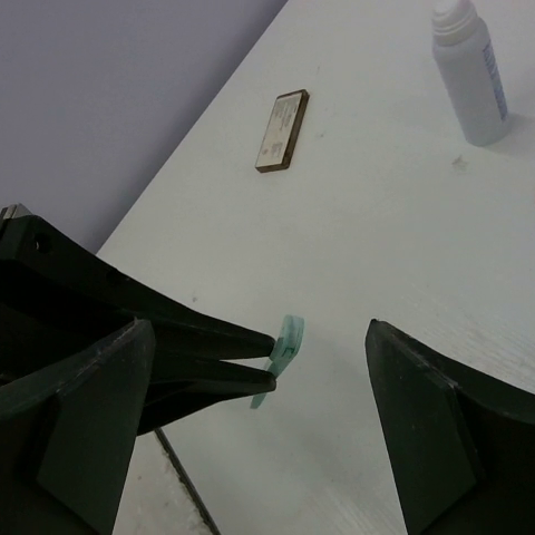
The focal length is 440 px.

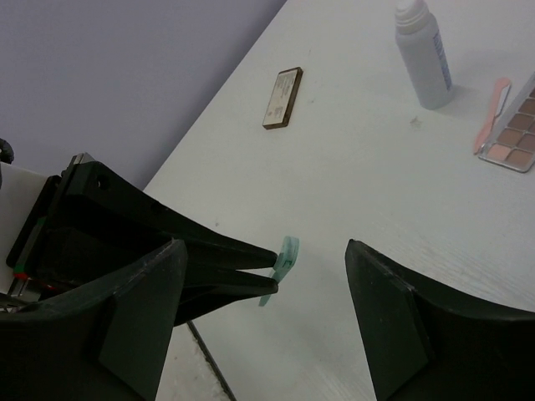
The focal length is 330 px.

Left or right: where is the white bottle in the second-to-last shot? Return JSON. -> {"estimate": "right"}
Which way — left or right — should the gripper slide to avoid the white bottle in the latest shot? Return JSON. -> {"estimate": "left"}
